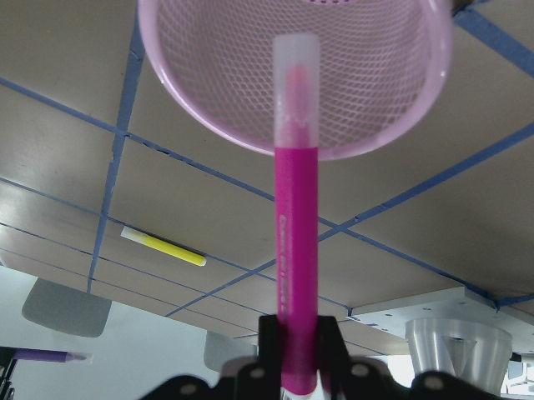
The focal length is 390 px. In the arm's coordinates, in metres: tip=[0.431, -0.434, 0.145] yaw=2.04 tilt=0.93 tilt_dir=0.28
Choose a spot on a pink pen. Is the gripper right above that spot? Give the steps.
Pink pen: pixel (295, 49)
Going straight down, the gripper lands at: (347, 83)
Error right in the image ≈ -0.018 m
Error up in the image ≈ 0.090 m
Image right, in the arm's axes = (cos(yaw), sin(yaw)) = (cos(2.04), sin(2.04)) = (-0.452, 0.892)
Image up, in the arm's axes = (-sin(yaw), cos(yaw)) = (-0.892, -0.452)
Move = error right × image right + error up × image up = -0.018 × (-0.452, 0.892) + 0.090 × (-0.892, -0.452) = (-0.072, -0.057) m
Target = tip + move = (0.431, -0.434) + (-0.072, -0.057) = (0.359, -0.491) m
Distance to move = √((-0.072)² + (-0.057)²) = 0.092 m
Lined up (within 0.02 m)? 0.092 ≥ 0.02, so no
